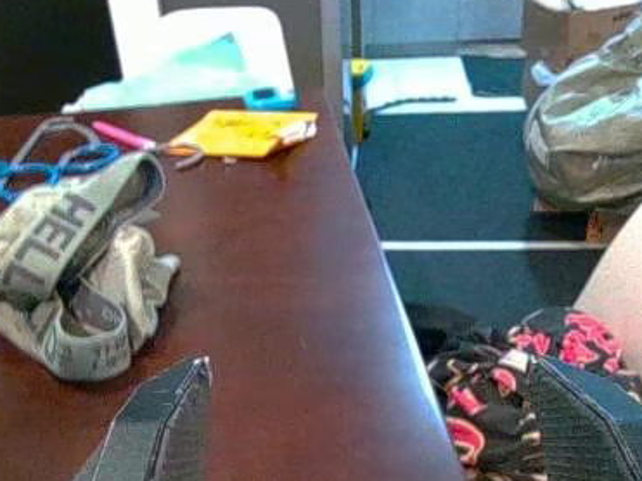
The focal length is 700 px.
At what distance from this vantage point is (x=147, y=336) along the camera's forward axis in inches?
16.22

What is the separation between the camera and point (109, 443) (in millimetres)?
84

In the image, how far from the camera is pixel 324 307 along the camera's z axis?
0.451m

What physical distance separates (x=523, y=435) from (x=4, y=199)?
1.651ft

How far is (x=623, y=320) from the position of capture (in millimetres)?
615

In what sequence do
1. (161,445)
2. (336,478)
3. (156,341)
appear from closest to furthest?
(161,445) < (336,478) < (156,341)

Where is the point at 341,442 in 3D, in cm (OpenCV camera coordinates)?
(1.0, 10.0, 34.3)

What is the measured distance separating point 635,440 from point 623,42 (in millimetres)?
1917

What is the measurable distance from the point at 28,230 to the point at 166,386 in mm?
339

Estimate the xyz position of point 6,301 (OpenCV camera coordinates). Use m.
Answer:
(-0.196, 0.038, 0.432)

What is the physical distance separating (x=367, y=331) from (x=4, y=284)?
212 mm

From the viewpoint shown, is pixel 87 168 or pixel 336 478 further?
pixel 87 168

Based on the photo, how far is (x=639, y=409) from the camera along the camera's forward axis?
0.090 metres

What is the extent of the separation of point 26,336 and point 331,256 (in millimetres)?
212

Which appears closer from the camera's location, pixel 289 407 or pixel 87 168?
pixel 289 407

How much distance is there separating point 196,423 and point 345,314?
34.7cm

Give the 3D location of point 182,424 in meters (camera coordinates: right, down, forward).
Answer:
(-0.018, 0.024, 0.091)

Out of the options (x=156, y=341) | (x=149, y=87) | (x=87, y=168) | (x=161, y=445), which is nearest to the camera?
(x=161, y=445)

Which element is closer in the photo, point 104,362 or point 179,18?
point 104,362

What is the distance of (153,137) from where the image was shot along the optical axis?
793 mm

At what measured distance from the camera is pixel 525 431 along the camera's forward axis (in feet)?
1.815

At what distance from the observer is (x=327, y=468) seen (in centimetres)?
32.9

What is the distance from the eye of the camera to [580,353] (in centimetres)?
62.0
